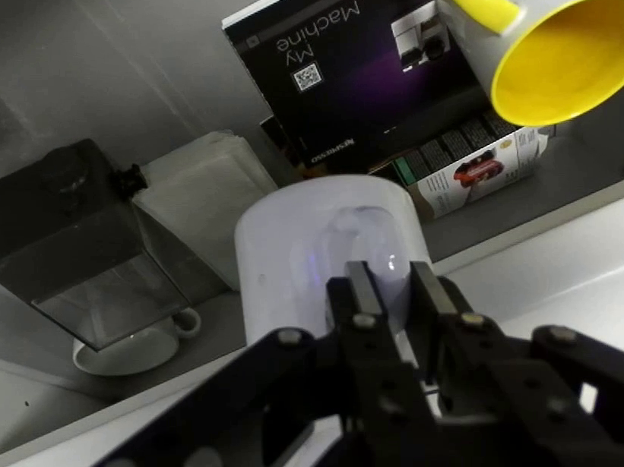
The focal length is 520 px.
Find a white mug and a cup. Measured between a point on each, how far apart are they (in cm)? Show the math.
White mug: pixel (333, 221), depth: about 18.2 cm
Cup: pixel (144, 350), depth: about 51.7 cm
Gap in the image plane: about 19.8 cm
Depth gap = 51.7 - 18.2 = 33.5 cm
Straight-line distance = sqrt(gap in the image plane^2 + depth gap^2) = sqrt(19.8^2 + 33.5^2) = 38.9 cm
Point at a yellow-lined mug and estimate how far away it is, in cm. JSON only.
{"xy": [593, 27], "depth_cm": 28.9}
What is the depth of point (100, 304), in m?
0.38
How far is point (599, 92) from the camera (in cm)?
29.2
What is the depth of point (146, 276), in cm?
38.2
